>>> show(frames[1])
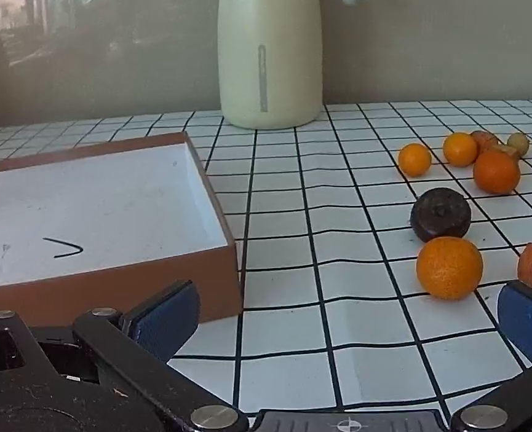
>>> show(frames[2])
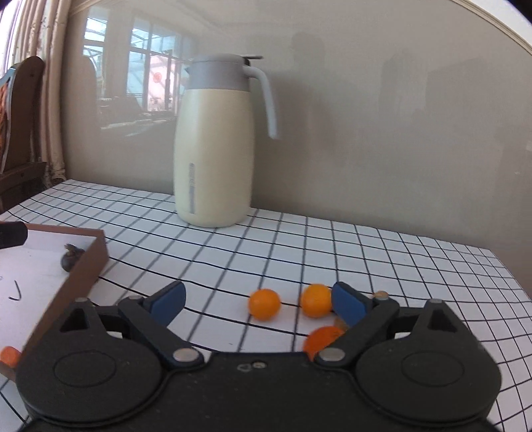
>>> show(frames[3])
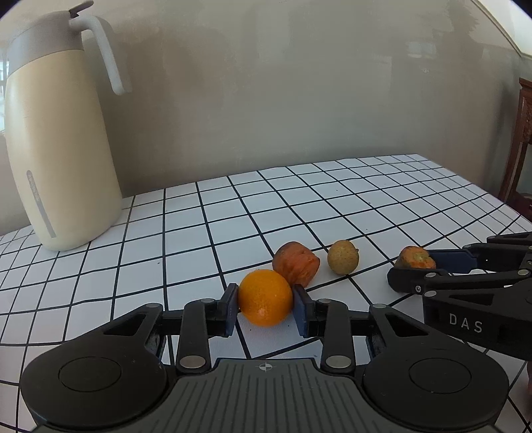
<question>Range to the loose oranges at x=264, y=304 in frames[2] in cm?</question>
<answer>23.0</answer>
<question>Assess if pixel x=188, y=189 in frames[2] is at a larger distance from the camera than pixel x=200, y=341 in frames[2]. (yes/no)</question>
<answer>yes</answer>
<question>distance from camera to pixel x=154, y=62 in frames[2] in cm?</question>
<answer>42.4</answer>
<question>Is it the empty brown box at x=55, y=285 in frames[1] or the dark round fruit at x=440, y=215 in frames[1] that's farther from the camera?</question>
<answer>dark round fruit</answer>
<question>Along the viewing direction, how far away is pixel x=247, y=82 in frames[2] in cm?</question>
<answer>33.0</answer>
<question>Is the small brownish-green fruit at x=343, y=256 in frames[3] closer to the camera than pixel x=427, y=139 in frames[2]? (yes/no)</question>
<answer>yes</answer>
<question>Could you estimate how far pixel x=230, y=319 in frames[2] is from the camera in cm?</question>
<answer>23.6</answer>
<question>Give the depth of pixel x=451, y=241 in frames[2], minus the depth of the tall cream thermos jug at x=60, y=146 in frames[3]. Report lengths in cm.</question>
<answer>27.0</answer>
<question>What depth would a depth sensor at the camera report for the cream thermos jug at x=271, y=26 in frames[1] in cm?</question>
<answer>50.1</answer>
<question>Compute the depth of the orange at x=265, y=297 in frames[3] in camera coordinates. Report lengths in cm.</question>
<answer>13.4</answer>
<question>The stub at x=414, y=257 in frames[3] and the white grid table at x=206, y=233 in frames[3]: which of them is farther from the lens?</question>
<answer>white grid table</answer>
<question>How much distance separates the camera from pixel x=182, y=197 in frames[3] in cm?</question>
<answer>31.3</answer>
